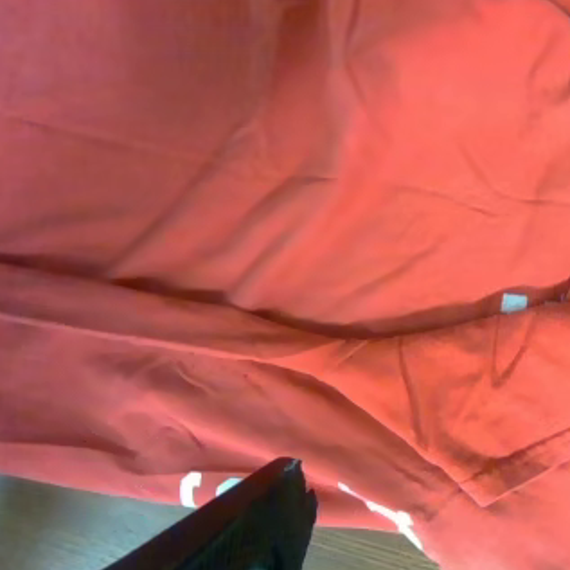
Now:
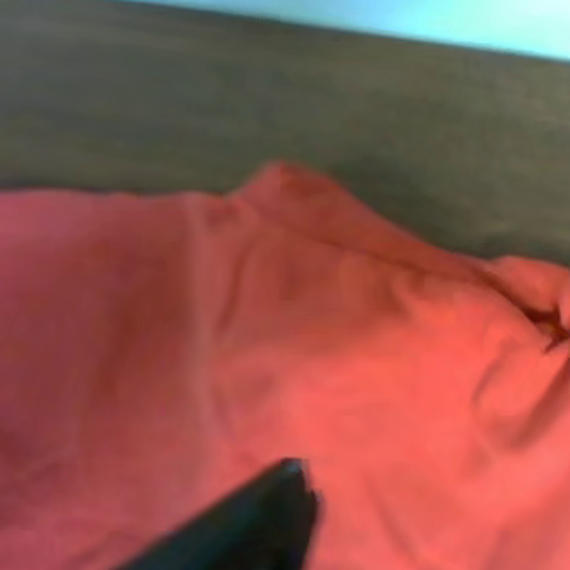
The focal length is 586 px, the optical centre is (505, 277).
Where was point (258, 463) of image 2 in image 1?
[386, 130]
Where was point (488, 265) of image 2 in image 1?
out of view
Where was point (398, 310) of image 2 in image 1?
[475, 12]
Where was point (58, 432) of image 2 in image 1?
[237, 114]
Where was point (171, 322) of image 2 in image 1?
[309, 34]
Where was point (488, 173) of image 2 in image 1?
out of view
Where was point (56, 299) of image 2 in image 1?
[218, 23]
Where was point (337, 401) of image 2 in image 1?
[436, 79]
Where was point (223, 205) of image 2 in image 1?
out of view
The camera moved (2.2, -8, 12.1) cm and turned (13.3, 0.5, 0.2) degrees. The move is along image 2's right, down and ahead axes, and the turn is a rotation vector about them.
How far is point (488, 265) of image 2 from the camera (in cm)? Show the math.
Same point in image 1: out of view, so can't triangulate
Depth ≈ 23.3 cm
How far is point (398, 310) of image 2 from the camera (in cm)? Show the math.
Same point in image 1: (475, 12)
Lens distortion: small
With the camera's turn undone = (475, 12) rotated by (-13.3, -0.5, -0.2) degrees = (472, 163)
Disparity in y = 163 - 310 = -147 px
Pixels from centre = 163 - 277 = -114 px
Depth = (focal length · move down - pixels from centre · move ahead) / disparity = (586 · (-8) - (-114) · 12.1) / (-147) = (-4688 - (-1379.4)) / (-147) = -3308.6 / (-147) = 22.5 cm
